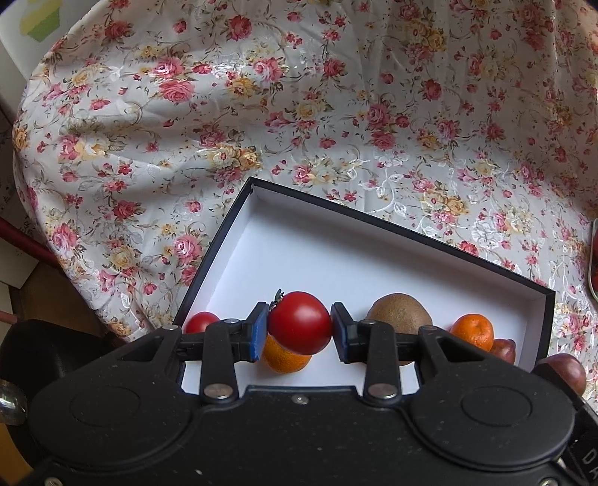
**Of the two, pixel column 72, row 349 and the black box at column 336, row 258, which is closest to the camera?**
The black box at column 336, row 258

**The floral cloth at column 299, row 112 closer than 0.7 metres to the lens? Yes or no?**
Yes

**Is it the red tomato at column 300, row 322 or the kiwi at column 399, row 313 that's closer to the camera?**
The red tomato

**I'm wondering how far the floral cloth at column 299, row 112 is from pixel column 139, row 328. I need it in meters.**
0.299 metres

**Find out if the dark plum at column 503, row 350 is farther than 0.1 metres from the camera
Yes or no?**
Yes

